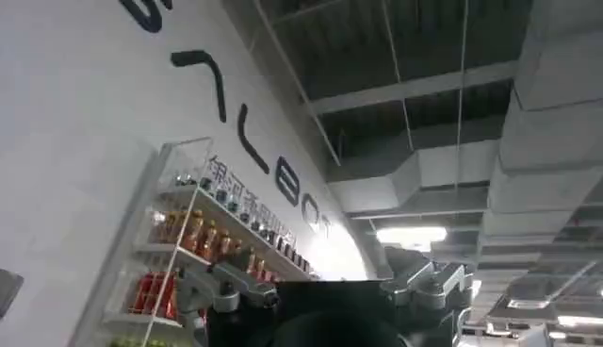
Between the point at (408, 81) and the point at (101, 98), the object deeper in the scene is the point at (408, 81).
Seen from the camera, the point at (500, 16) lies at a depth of 252 centimetres.
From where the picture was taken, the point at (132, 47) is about 162 centimetres away.
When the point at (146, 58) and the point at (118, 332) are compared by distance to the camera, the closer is the point at (118, 332).
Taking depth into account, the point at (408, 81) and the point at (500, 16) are 85 centimetres apart.
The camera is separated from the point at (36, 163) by 115 centimetres.
